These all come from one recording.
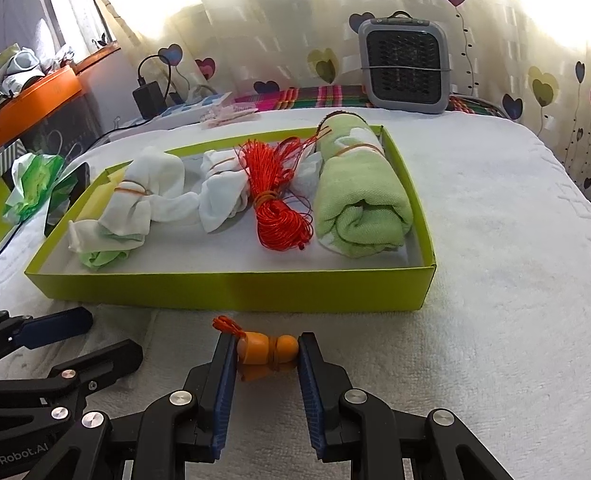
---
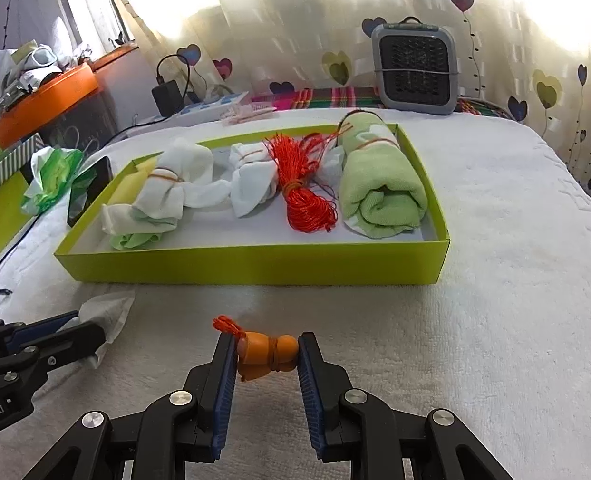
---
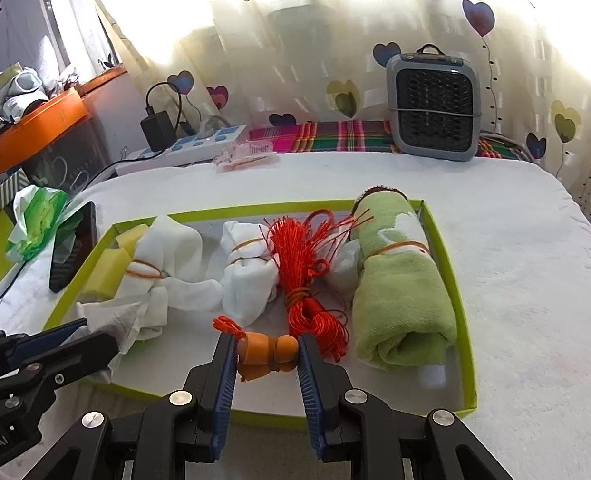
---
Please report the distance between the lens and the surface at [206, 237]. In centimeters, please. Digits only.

23.9

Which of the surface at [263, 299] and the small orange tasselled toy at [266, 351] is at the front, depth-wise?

small orange tasselled toy at [266, 351]

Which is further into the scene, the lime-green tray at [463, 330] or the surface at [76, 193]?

surface at [76, 193]

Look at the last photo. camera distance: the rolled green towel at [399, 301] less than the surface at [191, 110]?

yes

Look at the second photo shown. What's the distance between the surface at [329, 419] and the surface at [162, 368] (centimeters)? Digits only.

10.9

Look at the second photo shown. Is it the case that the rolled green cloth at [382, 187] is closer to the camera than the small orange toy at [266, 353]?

no

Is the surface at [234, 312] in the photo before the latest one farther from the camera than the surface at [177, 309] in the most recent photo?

no

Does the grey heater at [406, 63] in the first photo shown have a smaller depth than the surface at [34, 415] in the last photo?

no

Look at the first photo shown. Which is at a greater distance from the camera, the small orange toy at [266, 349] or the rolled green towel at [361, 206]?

rolled green towel

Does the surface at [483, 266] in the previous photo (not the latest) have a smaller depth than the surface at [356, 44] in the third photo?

yes

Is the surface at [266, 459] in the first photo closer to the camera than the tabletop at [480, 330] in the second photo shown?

yes

